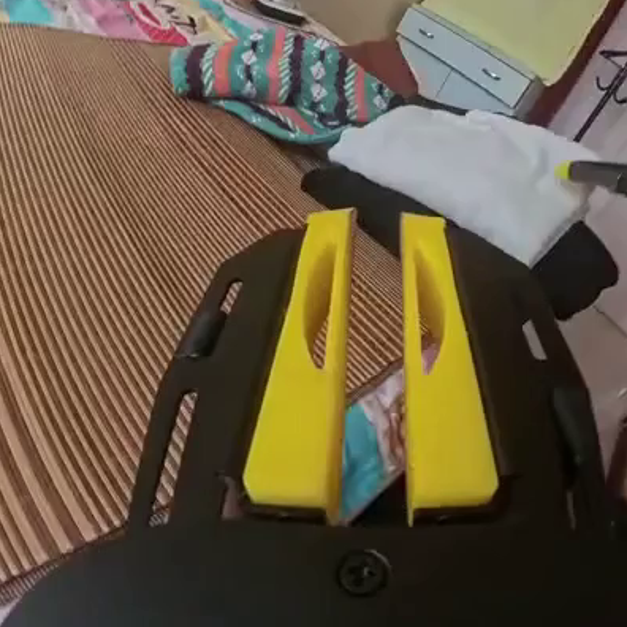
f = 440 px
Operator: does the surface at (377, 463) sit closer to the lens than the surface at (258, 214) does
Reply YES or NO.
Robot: YES
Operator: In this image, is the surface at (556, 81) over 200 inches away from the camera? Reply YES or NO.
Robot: NO
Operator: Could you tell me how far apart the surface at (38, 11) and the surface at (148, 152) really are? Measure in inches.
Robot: 26.2
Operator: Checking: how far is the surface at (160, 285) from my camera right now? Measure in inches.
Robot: 18.0
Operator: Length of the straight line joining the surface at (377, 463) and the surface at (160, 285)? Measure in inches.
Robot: 11.2
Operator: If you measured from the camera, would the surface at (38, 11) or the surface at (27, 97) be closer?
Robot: surface at (27, 97)
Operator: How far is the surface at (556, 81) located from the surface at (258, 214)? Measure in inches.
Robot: 91.0
